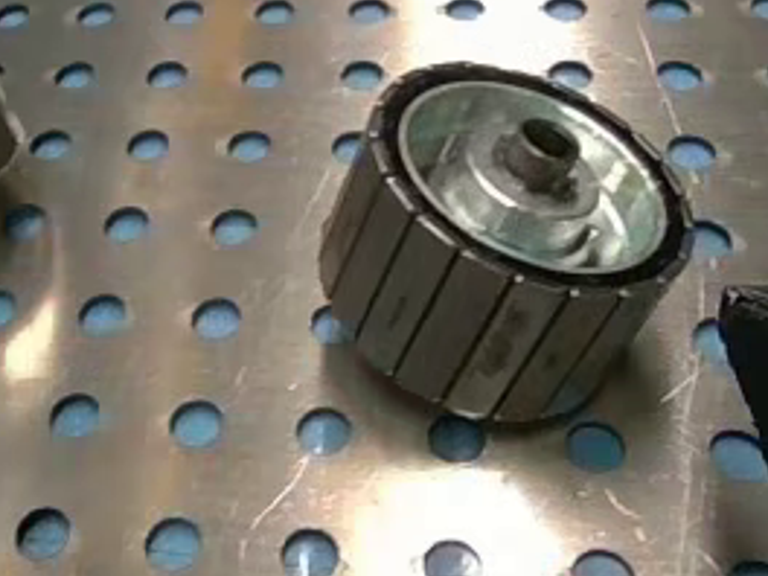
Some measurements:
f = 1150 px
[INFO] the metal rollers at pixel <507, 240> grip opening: 3.5 cm
